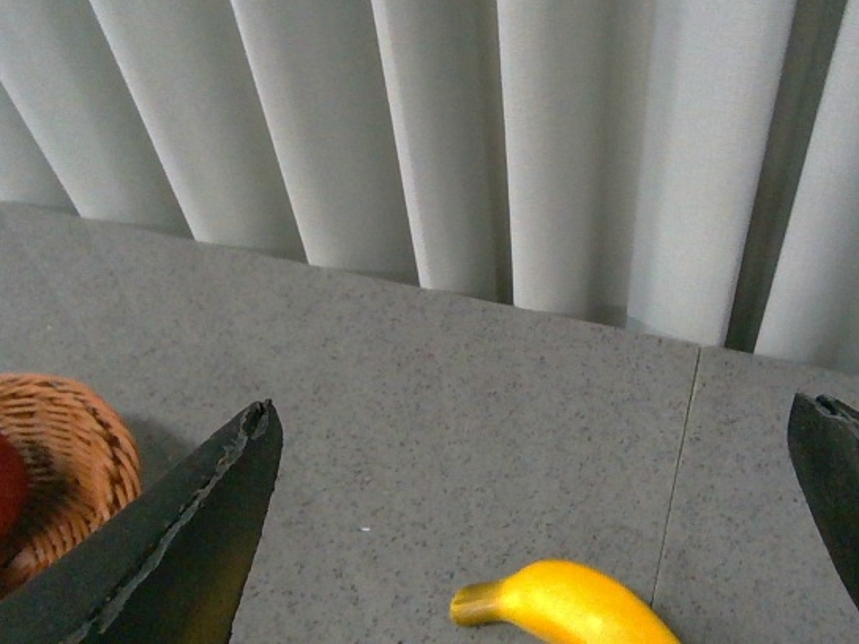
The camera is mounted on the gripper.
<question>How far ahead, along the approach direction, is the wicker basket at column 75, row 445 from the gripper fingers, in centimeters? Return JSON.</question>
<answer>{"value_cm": 18.4}</answer>
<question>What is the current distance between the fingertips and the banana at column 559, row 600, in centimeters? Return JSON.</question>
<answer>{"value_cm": 21.8}</answer>
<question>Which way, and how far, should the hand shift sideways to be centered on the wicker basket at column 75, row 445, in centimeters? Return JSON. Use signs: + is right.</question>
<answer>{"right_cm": -23.2}</answer>
